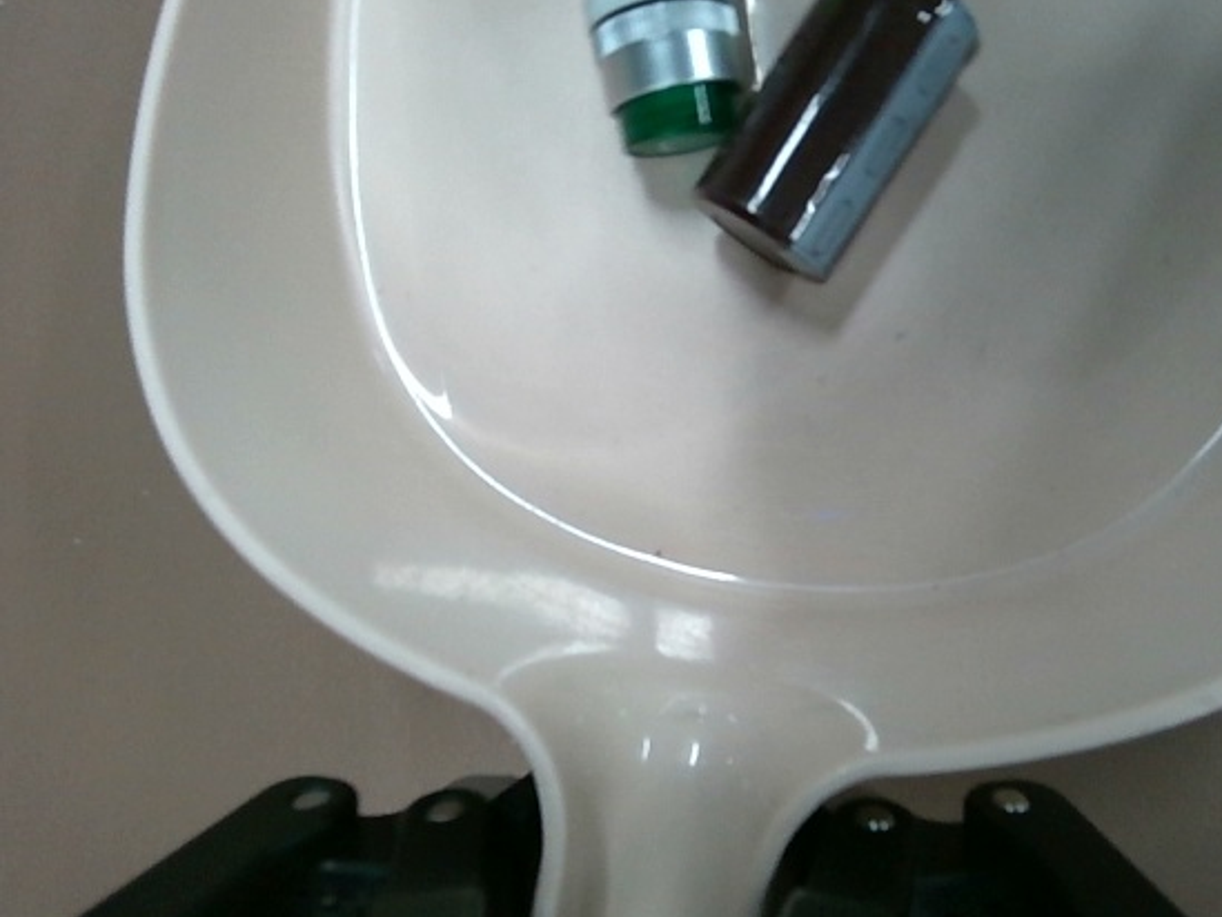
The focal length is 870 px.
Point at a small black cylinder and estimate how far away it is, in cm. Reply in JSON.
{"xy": [887, 38], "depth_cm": 16.1}
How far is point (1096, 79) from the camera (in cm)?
17.9
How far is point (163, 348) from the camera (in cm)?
16.4
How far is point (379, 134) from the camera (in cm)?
20.2
